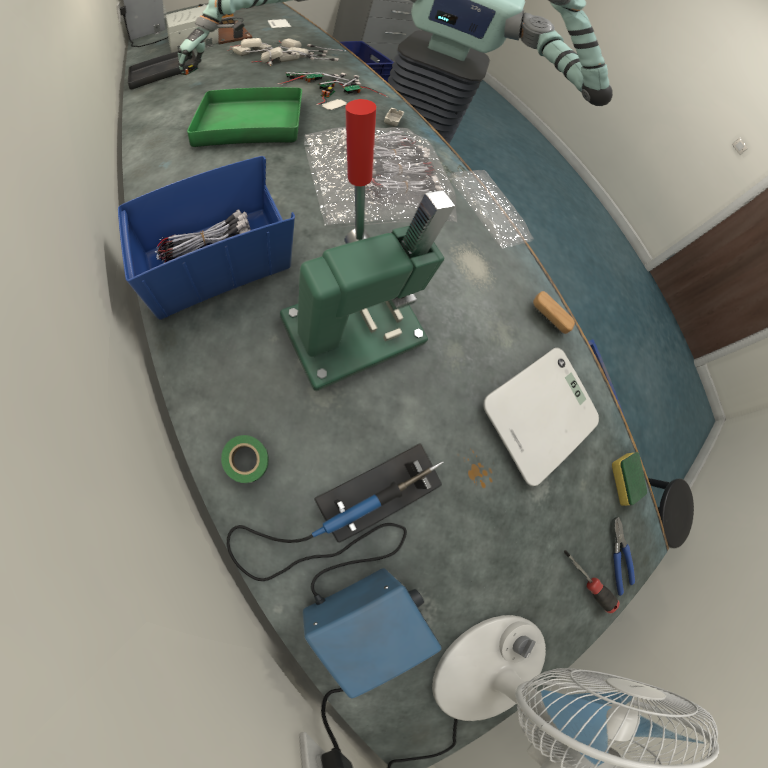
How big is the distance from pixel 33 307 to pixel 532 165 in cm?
278.1

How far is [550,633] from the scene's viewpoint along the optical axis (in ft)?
1.519

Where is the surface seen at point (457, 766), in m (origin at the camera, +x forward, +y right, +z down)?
(0.692, 0.262, 1.365)

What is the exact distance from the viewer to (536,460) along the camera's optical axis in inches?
20.58

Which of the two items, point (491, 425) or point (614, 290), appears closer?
point (491, 425)

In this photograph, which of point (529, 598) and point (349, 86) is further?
point (349, 86)

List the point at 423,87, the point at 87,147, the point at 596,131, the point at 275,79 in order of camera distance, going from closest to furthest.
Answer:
the point at 87,147
the point at 275,79
the point at 423,87
the point at 596,131

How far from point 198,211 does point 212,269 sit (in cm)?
14.6

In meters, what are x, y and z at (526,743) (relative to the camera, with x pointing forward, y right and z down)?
(0.680, 0.493, 1.243)

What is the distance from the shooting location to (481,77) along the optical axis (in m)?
0.838

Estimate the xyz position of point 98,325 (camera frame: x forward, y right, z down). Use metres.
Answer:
(0.306, -0.327, -0.067)

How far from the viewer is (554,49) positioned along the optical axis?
1.971 feet

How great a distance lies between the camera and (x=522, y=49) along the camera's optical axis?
1.893 m

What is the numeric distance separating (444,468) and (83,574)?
457mm

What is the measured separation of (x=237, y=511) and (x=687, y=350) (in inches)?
118.90

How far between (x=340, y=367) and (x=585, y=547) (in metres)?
0.539

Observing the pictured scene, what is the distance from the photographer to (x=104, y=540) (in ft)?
0.570

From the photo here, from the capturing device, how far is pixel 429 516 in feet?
1.565

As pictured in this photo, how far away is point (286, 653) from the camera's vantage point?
411 mm

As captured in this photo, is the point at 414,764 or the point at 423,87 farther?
the point at 423,87

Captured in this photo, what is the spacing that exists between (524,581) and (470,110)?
299.2cm

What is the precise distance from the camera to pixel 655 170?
1.644m

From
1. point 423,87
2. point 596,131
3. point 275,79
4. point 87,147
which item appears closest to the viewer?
point 87,147
